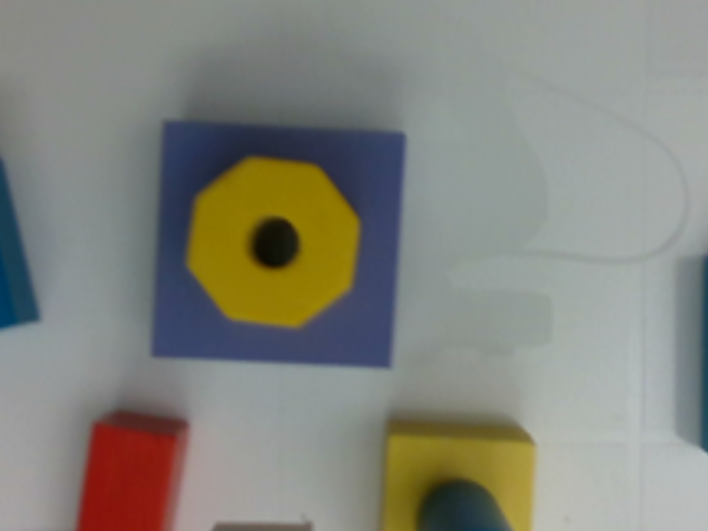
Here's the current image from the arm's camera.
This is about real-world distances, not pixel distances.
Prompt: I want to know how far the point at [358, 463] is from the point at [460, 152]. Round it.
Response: roughly 0.12 metres

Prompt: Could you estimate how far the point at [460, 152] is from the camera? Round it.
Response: It's 0.36 metres away.

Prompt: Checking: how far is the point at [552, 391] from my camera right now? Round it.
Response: Approximately 0.36 metres.

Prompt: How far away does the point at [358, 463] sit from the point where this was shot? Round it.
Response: I'd say 0.36 metres.

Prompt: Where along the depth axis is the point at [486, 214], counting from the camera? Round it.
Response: About 0.36 metres.

